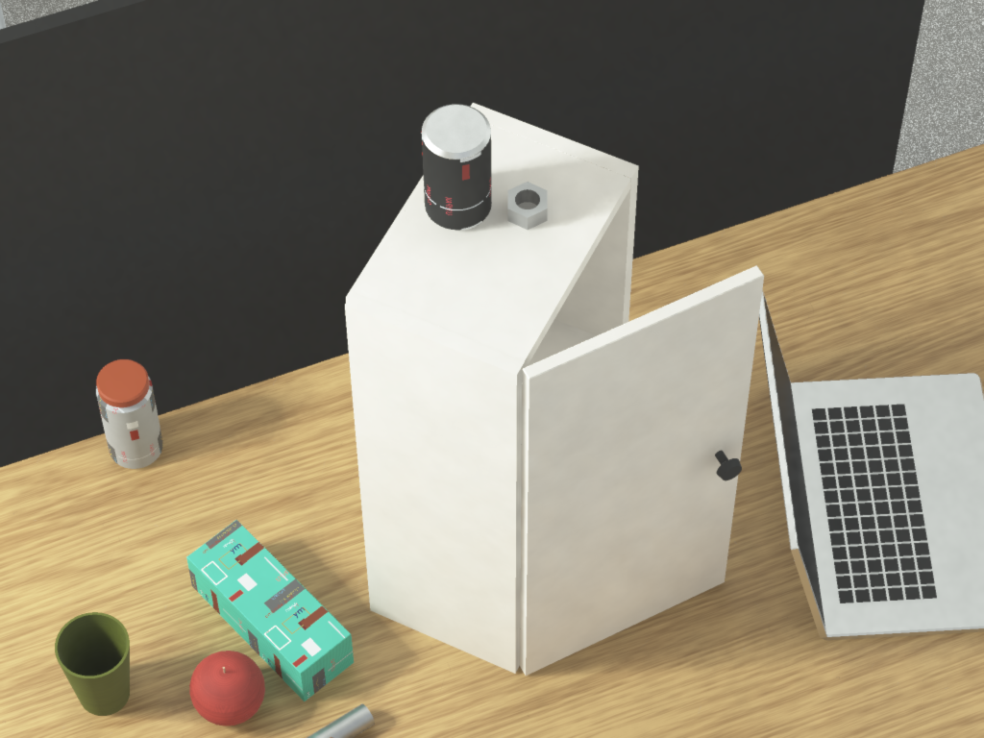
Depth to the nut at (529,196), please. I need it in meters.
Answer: 2.78
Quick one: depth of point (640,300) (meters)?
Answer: 3.46
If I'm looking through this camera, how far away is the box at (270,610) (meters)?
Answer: 3.15
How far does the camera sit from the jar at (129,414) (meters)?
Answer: 3.23
